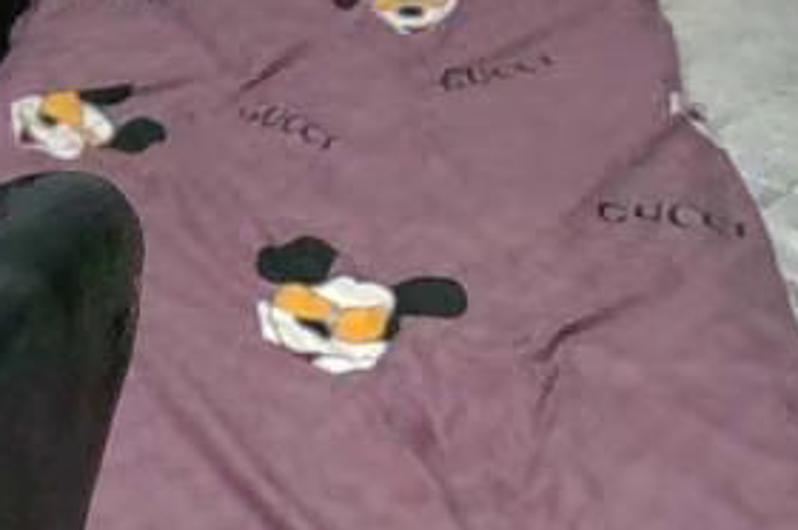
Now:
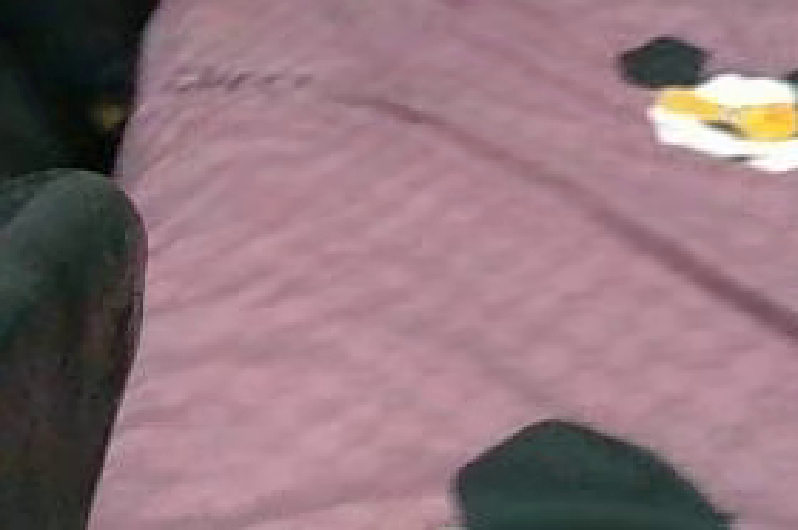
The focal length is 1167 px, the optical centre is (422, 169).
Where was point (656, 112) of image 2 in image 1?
[265, 305]
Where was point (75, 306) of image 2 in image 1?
on the gripper
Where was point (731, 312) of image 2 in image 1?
[234, 496]
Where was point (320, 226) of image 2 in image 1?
out of view
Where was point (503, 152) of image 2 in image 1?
hidden
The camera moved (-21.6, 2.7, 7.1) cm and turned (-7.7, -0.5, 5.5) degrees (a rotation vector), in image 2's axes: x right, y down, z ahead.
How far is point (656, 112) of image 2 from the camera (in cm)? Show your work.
In image 1: (265, 305)
Lens distortion: small
Without the rotation = (265, 305) rotated by (7.7, 0.5, -5.5) degrees = (283, 162)
Disparity in x = 283 - 656 = -373 px
Pixels from centre = 283 - 422 = -139 px
Depth = (focal length × move right - pixels from centre × move ahead) / disparity = (1167 × (-21.6) - (-139) × 7.1) / (-373) = (-25207.2 - (-986.9)) / (-373) = -24220.3 / (-373) = 64.9 cm
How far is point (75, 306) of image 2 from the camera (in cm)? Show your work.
In image 1: it moves with the camera, so can't triangulate
Depth by eye ≈ 8.3 cm
